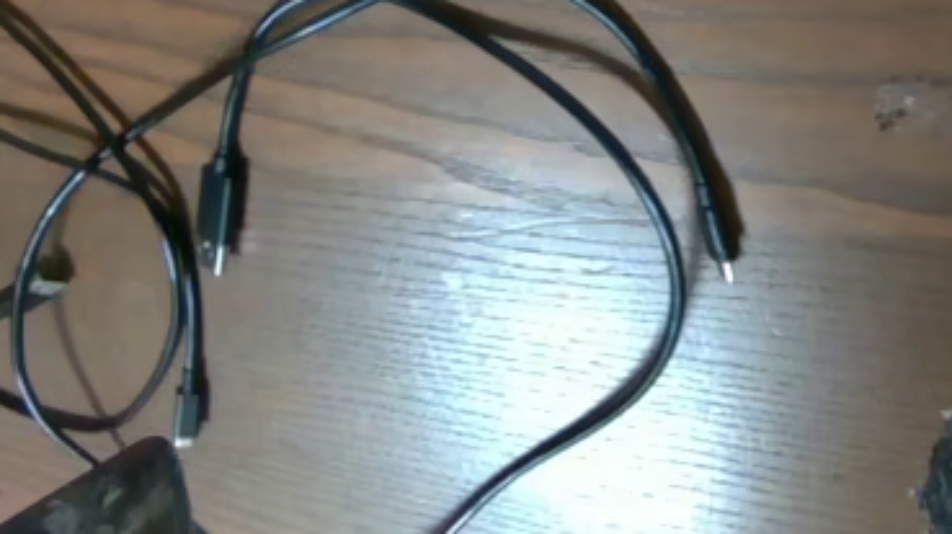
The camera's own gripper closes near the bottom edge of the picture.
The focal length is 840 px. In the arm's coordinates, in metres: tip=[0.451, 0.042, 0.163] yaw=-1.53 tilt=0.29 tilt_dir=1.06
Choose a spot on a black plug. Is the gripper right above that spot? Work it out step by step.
Black plug: at (220, 217)
Going straight down, the gripper lands at: (679, 170)
Gap right in the image ≈ -0.160 m
Gap up in the image ≈ -0.026 m
Image right, in the arm's axes = (cos(yaw), sin(yaw)) = (cos(-1.53), sin(-1.53)) = (0.041, -0.999)
Image up, in the arm's axes = (-sin(yaw), cos(yaw)) = (0.999, 0.041)
Move = gap right × image right + gap up × image up = -0.160 × (0.041, -0.999) + (-0.026) × (0.999, 0.041) = (-0.033, 0.159) m
New position = tip + move = (0.451, 0.042) + (-0.033, 0.159) = (0.418, 0.201) m
Length of the move = √((-0.033)² + 0.159²) = 0.162 m
Lined up (within 0.02 m)? 0.162 ≥ 0.02, so no
